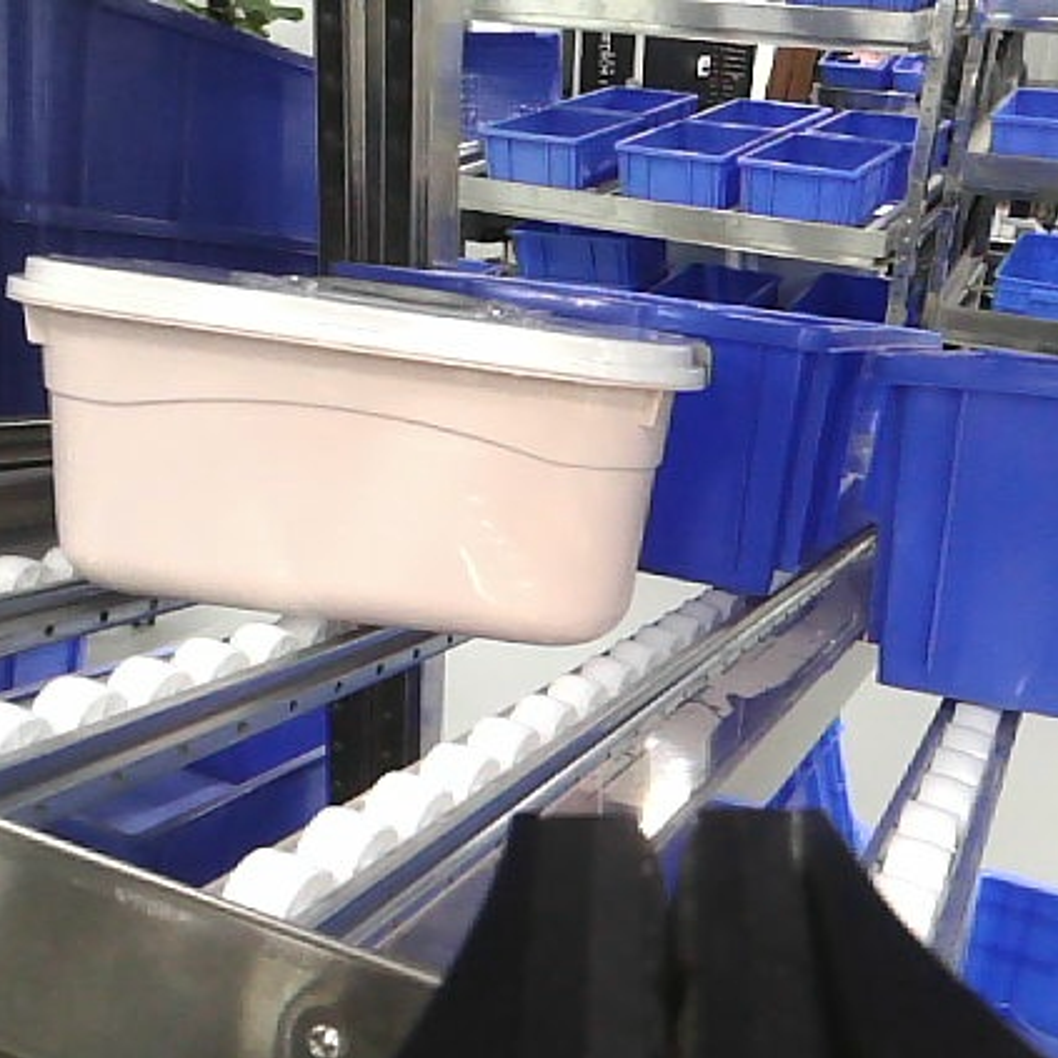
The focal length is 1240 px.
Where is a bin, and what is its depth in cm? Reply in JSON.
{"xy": [346, 476], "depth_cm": 54.3}
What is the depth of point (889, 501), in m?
0.626
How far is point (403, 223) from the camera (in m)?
0.866
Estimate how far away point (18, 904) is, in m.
0.337
